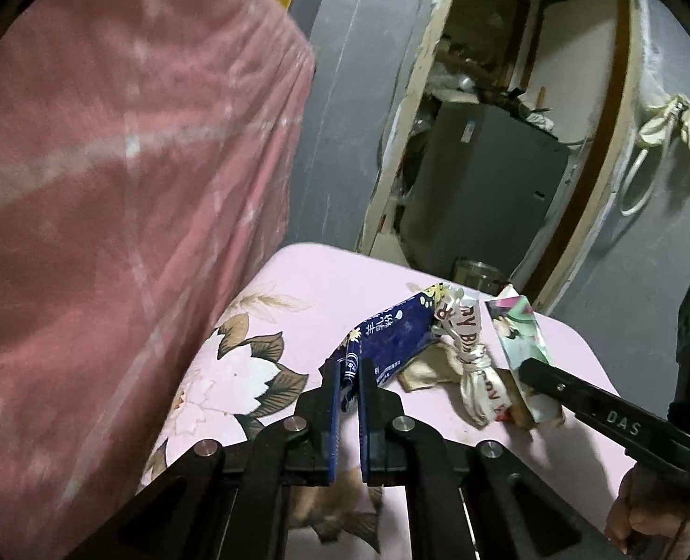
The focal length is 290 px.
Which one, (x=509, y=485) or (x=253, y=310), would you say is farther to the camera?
(x=253, y=310)

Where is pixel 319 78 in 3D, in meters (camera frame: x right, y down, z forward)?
(-0.057, -0.447, 0.521)

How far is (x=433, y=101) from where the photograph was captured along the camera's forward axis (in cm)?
147.9

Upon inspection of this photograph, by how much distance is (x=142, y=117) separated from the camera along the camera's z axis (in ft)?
0.289

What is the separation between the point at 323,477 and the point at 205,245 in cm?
18.7

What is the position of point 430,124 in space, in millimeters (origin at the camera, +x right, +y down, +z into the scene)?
(517, -957, 1523)

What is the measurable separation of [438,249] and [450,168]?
14.21 inches

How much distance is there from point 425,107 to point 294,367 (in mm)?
1849

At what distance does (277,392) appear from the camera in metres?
0.151

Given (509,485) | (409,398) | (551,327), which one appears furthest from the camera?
(551,327)

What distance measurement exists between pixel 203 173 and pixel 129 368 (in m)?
0.131

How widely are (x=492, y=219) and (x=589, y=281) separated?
49.0 centimetres

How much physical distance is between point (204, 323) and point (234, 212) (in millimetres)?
106

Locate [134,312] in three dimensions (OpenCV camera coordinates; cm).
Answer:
(-10.3, 1.4, 11.3)

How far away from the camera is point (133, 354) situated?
11.0 cm

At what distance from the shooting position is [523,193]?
101.9 centimetres

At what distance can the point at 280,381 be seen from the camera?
0.519 ft

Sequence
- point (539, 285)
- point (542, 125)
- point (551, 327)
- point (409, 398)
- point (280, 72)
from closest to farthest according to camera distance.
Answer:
point (409, 398) < point (280, 72) < point (551, 327) < point (539, 285) < point (542, 125)

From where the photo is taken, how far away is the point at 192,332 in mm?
193

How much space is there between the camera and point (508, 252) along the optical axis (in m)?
1.168

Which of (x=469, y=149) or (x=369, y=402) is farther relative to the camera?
(x=469, y=149)

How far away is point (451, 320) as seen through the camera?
17.4 centimetres

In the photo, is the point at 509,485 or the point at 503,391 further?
the point at 503,391
